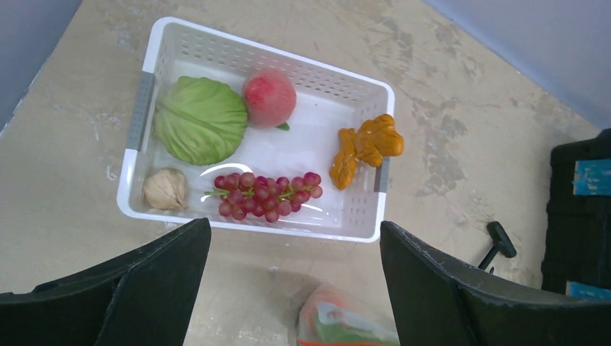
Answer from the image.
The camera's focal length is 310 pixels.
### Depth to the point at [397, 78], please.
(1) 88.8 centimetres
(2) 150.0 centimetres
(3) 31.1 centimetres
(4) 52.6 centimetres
(4) 52.6 centimetres

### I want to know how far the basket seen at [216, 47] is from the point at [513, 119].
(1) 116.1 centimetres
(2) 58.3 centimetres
(2) 58.3 centimetres

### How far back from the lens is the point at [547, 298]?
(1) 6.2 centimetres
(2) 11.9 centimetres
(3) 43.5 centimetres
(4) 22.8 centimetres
(1) 6.2 centimetres

